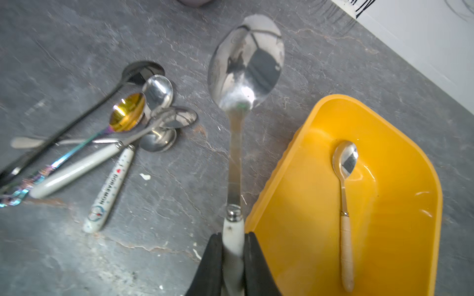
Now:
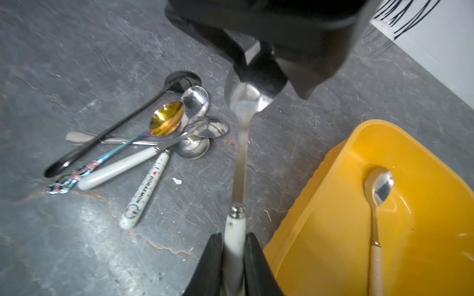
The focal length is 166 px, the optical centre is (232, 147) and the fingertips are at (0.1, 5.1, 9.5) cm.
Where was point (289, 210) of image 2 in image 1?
[262, 191]
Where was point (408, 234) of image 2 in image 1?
[374, 200]
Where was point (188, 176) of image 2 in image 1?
[157, 170]
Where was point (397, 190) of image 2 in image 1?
[361, 161]
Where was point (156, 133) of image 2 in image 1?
[116, 129]
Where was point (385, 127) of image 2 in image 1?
[343, 100]
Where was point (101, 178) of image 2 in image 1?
[58, 183]
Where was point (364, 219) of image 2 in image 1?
[333, 192]
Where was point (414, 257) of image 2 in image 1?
[380, 221]
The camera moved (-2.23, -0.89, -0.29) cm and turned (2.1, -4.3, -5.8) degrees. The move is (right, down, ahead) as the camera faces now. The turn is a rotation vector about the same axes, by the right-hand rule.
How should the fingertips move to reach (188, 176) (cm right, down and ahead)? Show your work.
Match in image 1: (157, 170)
Lens distortion: small
With the camera's turn undone = (157, 170) rotated by (-2.1, 4.3, 5.8) degrees = (169, 169)
Disparity in x = 169 − 188 = -19 px
Pixels from centre = 169 − 232 = -63 px
Depth = (focal length × move right − pixels from centre × move ahead) ÷ disparity = (166 × (-2.23) − (-63) × (-0.29)) ÷ (-19) = (-370.18 − 18.27) ÷ (-19) = -388.45 ÷ (-19) = 20.4 cm
Right of the camera ≈ -5.4 cm
Down from the camera ≈ 3.3 cm
From the fingertips = (right, down, depth) − fingertips = (-5.4, 3.3, 20.4) − (0.1, 5.1, 9.5) = (-5.5, -1.8, 10.9) cm
Is that point where the fingertips would close? no
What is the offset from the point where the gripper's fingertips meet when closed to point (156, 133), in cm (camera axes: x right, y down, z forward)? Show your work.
Match in image 1: (116, 129)
Lens distortion: small
With the camera's turn undone = (116, 129) rotated by (-2.1, 4.3, 5.8) degrees = (136, 125)
Disparity in x = 136 − 156 = -20 px
Pixels from centre = 136 − 232 = -96 px
Depth = (focal length × move right − pixels from centre × move ahead) ÷ disparity = (166 × (-2.23) − (-96) × (-0.29)) ÷ (-20) = (-370.18 − 27.84) ÷ (-20) = -398.02 ÷ (-20) = 19.9 cm
Right of the camera = (x − centre x) × depth ÷ focal length = (156 − 232) × 19.9 ÷ 166 = -9.1 cm
Down from the camera = (y − centre y) × depth ÷ focal length = (133 − 147) × 19.9 ÷ 166 = -1.7 cm
From the fingertips = (right, down, depth) − fingertips = (-9.1, -1.7, 19.9) − (0.1, 5.1, 9.5) = (-9.2, -6.8, 10.4) cm
Is that point where the fingertips would close? no
